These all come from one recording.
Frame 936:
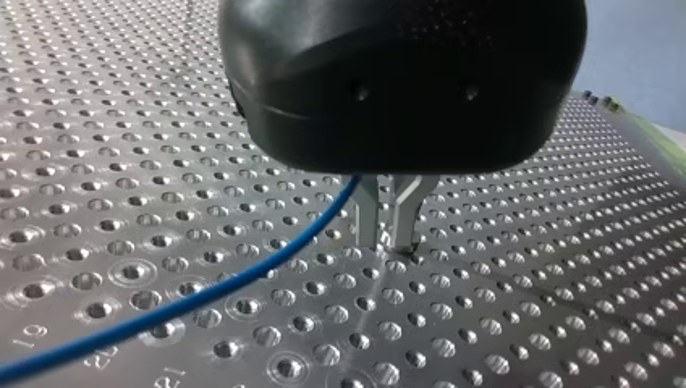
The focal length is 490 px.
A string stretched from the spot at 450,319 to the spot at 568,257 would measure 0.104 m.
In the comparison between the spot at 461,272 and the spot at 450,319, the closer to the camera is the spot at 450,319.
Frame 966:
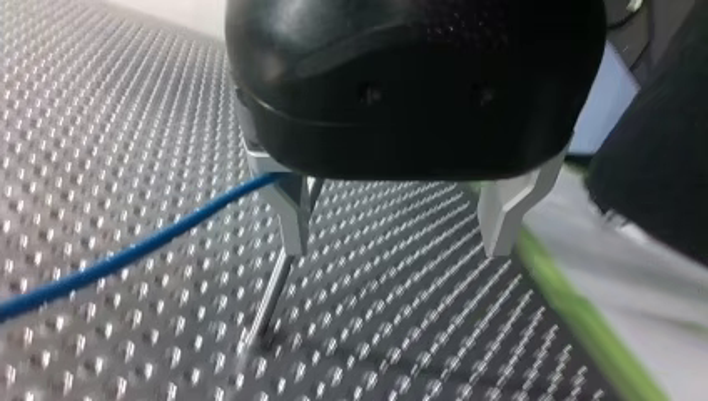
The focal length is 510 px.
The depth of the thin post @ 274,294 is 0.246 m.
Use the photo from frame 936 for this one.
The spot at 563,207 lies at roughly 0.318 m from the camera.
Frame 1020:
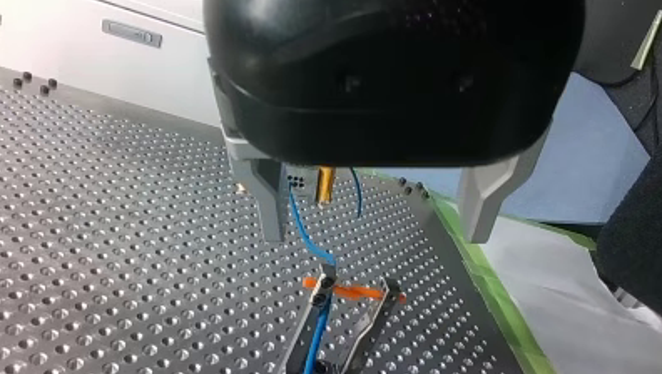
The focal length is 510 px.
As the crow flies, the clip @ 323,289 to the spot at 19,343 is 0.233 m.
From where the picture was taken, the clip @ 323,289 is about 0.171 m away.
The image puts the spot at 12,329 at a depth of 0.311 m.
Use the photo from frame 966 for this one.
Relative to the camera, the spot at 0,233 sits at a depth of 0.253 m.
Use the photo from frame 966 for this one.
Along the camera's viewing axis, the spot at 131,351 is 0.226 m out.
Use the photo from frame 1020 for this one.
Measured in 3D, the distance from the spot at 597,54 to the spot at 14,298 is 1.251 m.
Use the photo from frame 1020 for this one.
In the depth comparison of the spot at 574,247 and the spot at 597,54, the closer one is the spot at 574,247.
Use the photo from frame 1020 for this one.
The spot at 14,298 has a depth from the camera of 0.336 m.
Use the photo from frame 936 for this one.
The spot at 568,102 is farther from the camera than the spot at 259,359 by 0.468 m.
